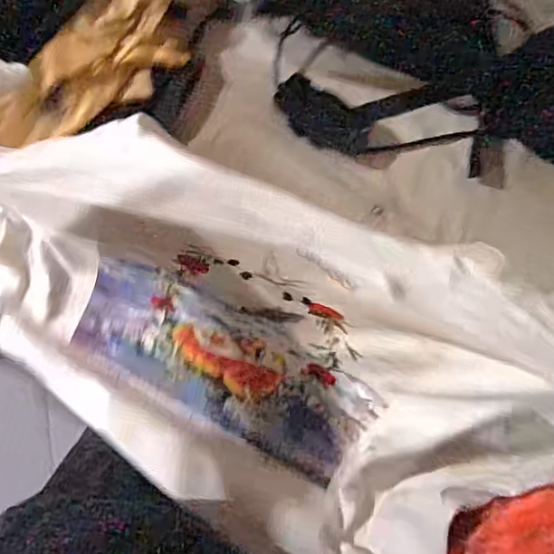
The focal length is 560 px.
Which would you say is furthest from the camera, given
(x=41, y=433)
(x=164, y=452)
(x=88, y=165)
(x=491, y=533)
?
(x=41, y=433)

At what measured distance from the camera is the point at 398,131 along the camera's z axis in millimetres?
617

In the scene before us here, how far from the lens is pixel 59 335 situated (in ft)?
1.83

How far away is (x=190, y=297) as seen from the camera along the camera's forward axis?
0.53m

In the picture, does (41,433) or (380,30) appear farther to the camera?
(41,433)

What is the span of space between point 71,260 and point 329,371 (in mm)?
257

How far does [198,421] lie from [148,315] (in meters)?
0.11

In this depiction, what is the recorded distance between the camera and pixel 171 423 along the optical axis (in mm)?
569

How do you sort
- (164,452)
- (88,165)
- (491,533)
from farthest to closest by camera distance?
(164,452)
(491,533)
(88,165)

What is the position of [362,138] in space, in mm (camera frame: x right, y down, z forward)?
(93, -154, 615)

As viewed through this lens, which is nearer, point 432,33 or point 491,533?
point 491,533

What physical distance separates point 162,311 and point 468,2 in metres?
0.46

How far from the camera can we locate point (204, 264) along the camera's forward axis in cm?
47.4

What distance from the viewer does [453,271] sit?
34.1 cm

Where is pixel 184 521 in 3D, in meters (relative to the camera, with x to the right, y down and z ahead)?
(-0.089, 0.222, 0.561)

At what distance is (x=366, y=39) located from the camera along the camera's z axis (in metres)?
0.61

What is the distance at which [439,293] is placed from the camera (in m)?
0.35

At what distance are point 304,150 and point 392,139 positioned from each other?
97mm

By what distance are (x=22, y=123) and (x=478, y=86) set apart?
49.1 centimetres

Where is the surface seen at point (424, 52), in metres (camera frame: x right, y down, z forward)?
(0.162, -0.249, 0.609)

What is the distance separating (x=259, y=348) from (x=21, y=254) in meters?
0.24

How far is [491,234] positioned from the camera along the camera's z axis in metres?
0.62
